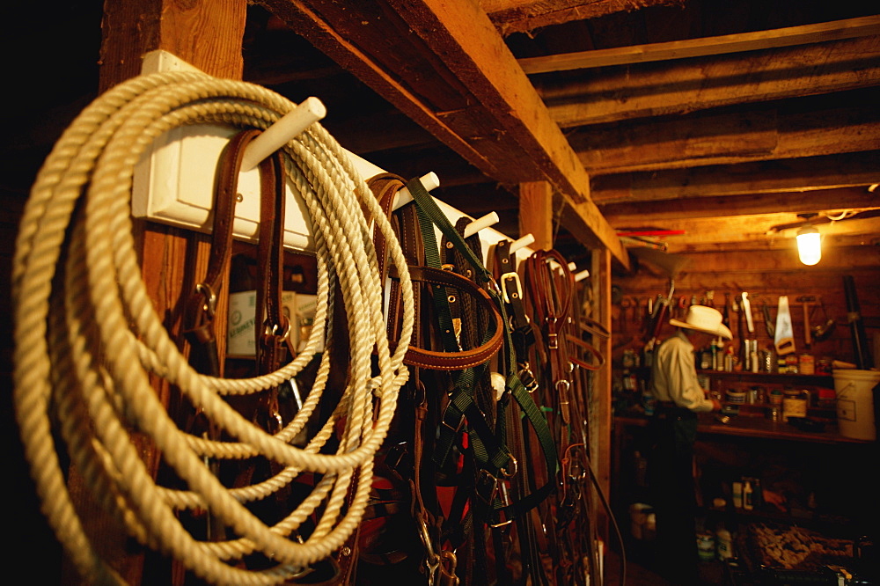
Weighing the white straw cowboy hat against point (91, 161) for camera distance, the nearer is point (91, 161).
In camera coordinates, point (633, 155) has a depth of 170 centimeters.
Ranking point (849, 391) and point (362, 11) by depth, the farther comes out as point (849, 391).
